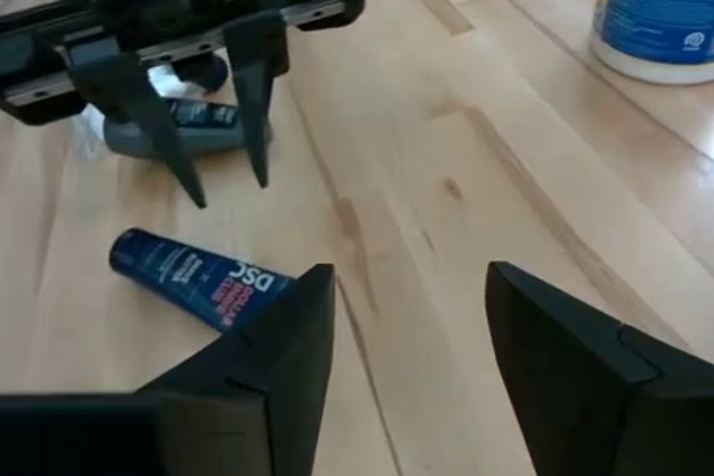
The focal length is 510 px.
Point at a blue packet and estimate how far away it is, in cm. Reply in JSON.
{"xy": [214, 286], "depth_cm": 26.8}
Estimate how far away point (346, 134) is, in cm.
36.2
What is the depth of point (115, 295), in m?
0.294
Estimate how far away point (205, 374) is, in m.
0.062
